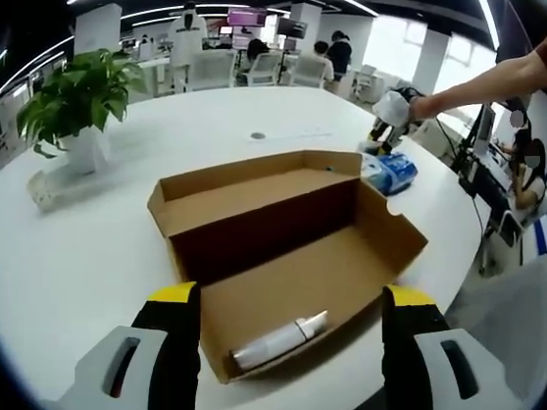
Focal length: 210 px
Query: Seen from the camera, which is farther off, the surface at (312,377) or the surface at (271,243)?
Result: The surface at (271,243)
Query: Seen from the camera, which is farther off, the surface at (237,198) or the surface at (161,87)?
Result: The surface at (161,87)
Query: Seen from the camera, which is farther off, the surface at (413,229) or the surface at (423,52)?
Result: The surface at (423,52)
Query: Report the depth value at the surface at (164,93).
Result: 290.0 centimeters
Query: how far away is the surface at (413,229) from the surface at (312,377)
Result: 23.8 centimeters
